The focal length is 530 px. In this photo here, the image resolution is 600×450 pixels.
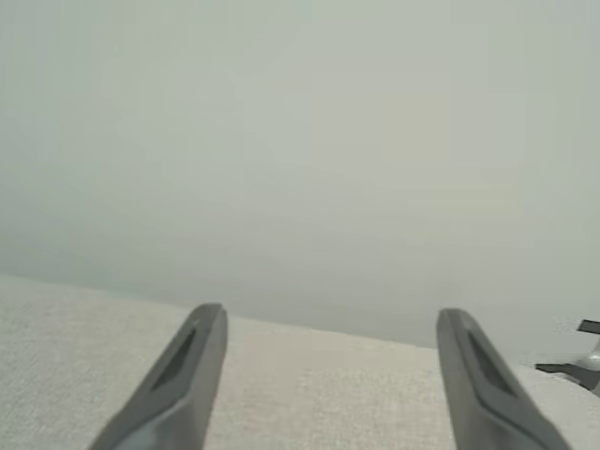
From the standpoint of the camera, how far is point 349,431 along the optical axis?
1.244ft

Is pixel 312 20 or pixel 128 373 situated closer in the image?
pixel 128 373

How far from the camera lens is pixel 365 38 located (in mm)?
554

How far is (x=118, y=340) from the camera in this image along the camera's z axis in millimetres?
431

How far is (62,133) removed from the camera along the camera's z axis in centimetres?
65.1

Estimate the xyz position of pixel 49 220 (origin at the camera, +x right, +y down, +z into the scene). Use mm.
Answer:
(-334, -5, 715)

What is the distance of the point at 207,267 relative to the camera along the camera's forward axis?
2.357 ft

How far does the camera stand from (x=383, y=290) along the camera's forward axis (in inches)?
27.71

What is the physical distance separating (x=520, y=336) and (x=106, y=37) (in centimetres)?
63.9

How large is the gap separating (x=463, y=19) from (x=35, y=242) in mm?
606

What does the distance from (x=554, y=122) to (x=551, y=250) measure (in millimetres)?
164

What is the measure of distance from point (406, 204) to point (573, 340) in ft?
1.05

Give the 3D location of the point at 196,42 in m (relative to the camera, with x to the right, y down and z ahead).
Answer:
(-0.108, -0.192, 0.578)

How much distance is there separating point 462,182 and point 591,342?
1.035 ft

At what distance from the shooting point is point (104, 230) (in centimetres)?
71.0

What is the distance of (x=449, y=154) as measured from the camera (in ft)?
1.98

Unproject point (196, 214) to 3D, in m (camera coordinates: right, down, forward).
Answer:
(-0.131, -0.013, 0.681)

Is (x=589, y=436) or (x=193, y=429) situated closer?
(x=193, y=429)

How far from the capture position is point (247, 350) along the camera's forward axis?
1.466ft

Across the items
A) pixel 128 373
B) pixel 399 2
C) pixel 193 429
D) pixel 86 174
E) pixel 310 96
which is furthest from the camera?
pixel 86 174

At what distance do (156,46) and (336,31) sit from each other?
194 millimetres

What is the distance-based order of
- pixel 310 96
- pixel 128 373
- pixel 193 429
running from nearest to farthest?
pixel 193 429 < pixel 128 373 < pixel 310 96

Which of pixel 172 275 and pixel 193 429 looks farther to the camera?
pixel 172 275
